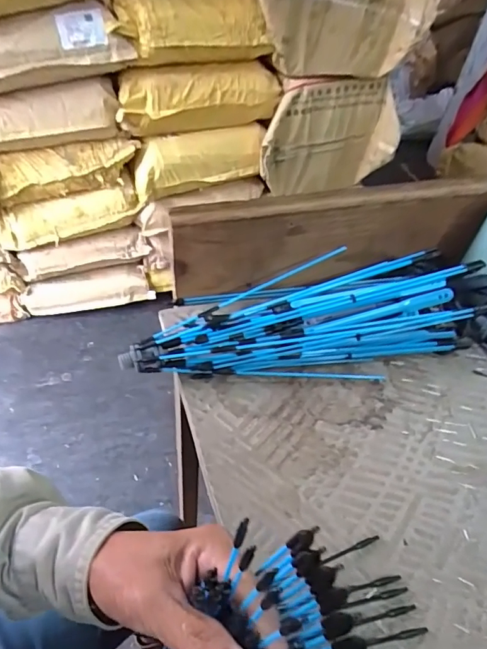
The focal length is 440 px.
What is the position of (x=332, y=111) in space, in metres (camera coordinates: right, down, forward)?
(0.229, -0.554, 1.361)

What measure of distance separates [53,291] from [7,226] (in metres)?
0.225

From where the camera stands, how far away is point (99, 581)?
0.196m

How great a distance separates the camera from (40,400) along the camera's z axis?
122.3 centimetres

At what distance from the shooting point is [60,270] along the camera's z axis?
136.6 cm

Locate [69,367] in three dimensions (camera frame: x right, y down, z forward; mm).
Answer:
(-535, 140, 1312)

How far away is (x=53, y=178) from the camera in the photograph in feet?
4.077

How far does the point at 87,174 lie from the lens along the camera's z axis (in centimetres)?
125.1

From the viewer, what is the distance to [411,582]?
0.929 feet

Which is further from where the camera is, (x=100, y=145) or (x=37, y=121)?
(x=100, y=145)

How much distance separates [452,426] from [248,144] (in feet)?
3.673

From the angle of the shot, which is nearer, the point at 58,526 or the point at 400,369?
the point at 58,526

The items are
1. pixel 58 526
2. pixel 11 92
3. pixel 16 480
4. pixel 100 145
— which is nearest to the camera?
pixel 58 526

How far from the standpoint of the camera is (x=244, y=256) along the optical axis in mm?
445

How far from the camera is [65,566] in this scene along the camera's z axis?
207mm

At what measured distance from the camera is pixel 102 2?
108.9 centimetres

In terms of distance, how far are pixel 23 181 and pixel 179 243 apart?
1019 millimetres

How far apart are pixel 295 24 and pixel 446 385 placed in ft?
3.394

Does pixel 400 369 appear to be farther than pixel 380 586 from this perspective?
Yes

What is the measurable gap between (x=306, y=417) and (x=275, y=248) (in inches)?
6.58

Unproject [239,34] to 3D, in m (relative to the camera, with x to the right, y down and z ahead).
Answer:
(-0.020, -0.654, 1.177)

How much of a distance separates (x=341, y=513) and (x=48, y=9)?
3.860 feet

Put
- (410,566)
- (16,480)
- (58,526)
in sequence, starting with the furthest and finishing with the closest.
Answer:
(410,566)
(16,480)
(58,526)
